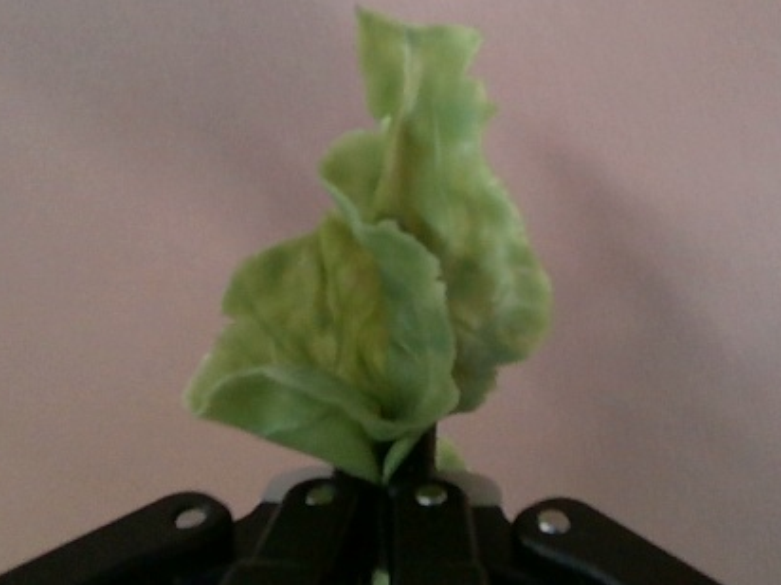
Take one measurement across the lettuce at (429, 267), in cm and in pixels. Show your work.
Real size ≈ 5.9 cm
Edges: (324, 217), (546, 323)
Size in pixels = √((546 − 324)² + (323 − 217)²) = 246 px
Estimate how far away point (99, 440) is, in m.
0.314
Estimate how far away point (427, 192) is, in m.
0.153
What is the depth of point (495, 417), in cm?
28.2
